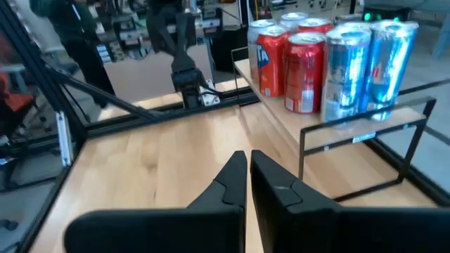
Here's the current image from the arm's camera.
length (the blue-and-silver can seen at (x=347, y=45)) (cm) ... 12
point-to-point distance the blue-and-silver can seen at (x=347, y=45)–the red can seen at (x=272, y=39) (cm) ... 14
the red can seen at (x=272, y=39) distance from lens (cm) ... 39
